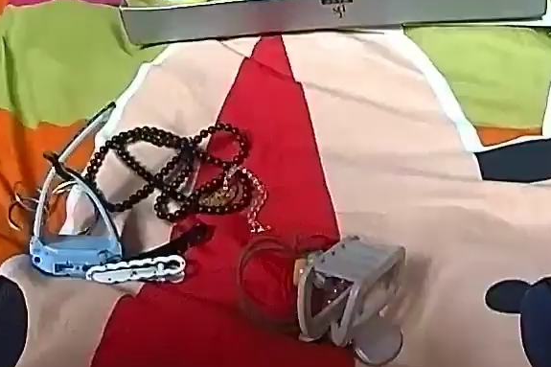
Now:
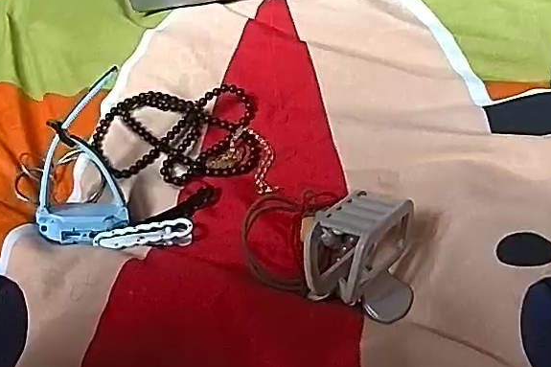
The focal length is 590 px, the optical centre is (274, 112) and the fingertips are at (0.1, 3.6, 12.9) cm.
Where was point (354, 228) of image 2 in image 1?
[348, 273]
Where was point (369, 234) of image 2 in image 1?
[362, 279]
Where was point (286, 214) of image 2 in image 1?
[279, 255]
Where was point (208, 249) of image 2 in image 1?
[201, 287]
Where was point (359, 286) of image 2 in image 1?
[351, 330]
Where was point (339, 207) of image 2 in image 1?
[333, 252]
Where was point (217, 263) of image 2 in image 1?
[209, 301]
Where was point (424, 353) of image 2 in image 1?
out of view
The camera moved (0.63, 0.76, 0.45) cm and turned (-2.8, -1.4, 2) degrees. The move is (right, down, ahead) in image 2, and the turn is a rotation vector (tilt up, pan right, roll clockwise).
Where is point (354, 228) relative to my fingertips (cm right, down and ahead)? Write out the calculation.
In image 1: (348, 273)
Lens distortion: small
Corrected for the turn = (348, 273) rotated by (2.8, 1.4, -2) degrees = (367, 240)
Parallax in x = 367 - 354 = 13 px
Pixels from centre = 367 - 274 = 93 px
Depth = (focal length * move right - pixels from centre * move ahead) / parallax = (590 * 0.63 - 93 * 0.45) / 13 = (371.7 - 41.85) / 13 = 329.85 / 13 = 25.4 cm
Right of the camera = (x - centre x) * depth / focal length = (354 - 274) * 25.4 / 590 = 3.4 cm
Down from the camera = (y - centre y) * depth / focal length = (228 - 112) * 25.4 / 590 = 5.0 cm
Offset = (right, down, depth) - fingertips = (3.4, 5.0, 25.4) - (0.1, 3.6, 12.9) = (3.3, 1.4, 12.5) cm
Is that point where the fingertips would close? no
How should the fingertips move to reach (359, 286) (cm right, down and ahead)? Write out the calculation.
In image 1: (351, 330)
Lens distortion: too large to triangulate
Estimated depth ~ 26.0 cm
Right of the camera ~ 3.9 cm
Down from the camera ~ 8.0 cm
Offset = (right, down, depth) - fingertips = (3.9, 8.0, 26.0) - (0.1, 3.6, 12.9) = (3.8, 4.4, 13.1) cm
Is that point where the fingertips would close? no
